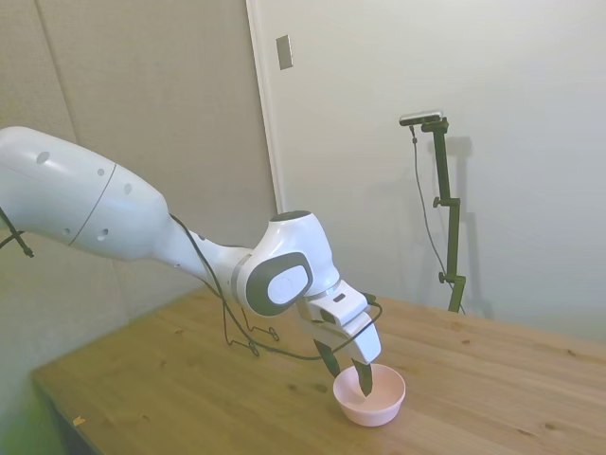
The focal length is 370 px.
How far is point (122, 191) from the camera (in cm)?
40.5
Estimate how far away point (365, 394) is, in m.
0.648
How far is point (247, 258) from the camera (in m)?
0.554
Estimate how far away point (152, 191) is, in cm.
43.9
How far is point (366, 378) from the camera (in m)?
0.638
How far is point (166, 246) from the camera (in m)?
0.535
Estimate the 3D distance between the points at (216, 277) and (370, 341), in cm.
26.4
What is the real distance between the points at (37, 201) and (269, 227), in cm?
29.8
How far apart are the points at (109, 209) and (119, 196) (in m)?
0.018
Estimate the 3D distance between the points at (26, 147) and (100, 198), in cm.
8.1
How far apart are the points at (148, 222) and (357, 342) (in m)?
0.346
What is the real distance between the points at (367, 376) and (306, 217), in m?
0.299
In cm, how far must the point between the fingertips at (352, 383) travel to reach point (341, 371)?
4.1
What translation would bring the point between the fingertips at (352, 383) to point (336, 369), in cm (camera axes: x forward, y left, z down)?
2.9, 2.7, -1.6
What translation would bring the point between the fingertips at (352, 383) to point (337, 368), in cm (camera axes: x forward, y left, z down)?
3.0, 2.6, -1.7
